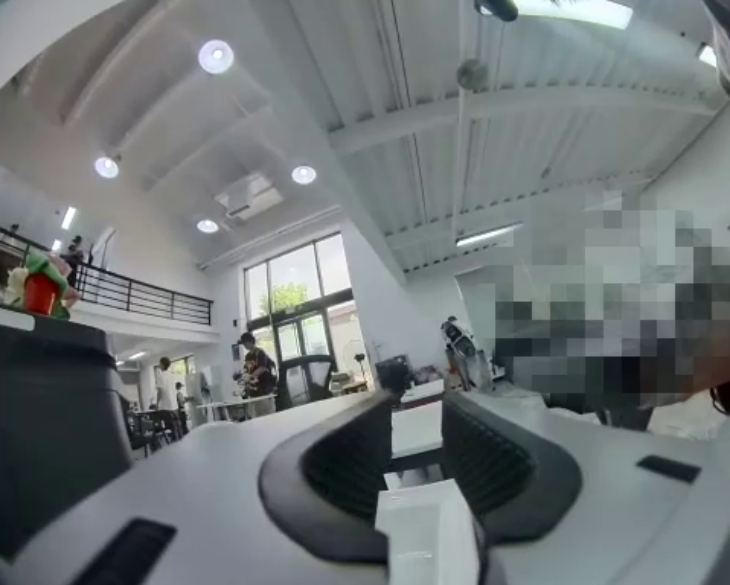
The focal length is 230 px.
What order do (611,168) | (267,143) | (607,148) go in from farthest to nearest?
(267,143), (611,168), (607,148)

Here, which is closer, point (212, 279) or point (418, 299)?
point (418, 299)

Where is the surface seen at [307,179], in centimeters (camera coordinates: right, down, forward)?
(-132.5, -244.5, 474.0)

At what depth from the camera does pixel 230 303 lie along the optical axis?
258.44 inches

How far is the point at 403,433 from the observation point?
1.073m

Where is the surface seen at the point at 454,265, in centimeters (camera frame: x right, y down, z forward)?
(200.4, -60.0, 485.3)

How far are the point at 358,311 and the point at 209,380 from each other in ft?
15.800

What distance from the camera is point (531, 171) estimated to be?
2291mm

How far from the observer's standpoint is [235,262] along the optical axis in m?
6.863

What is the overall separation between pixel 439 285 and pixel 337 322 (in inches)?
99.40

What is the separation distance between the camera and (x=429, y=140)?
179.2 centimetres

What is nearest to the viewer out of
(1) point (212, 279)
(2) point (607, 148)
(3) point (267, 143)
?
(2) point (607, 148)

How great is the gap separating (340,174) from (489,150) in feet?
5.246

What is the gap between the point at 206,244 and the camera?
642.5cm

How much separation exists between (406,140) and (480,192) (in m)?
1.501

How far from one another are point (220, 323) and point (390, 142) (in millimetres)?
6920

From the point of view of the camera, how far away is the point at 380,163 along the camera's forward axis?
199.9cm

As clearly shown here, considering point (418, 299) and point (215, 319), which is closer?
point (418, 299)

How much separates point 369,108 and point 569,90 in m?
1.763

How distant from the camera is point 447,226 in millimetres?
3196

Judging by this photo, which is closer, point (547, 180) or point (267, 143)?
point (547, 180)

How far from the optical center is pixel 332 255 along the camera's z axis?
19.710 ft

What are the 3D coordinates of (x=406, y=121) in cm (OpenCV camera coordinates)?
(25.8, -127.8, 144.1)
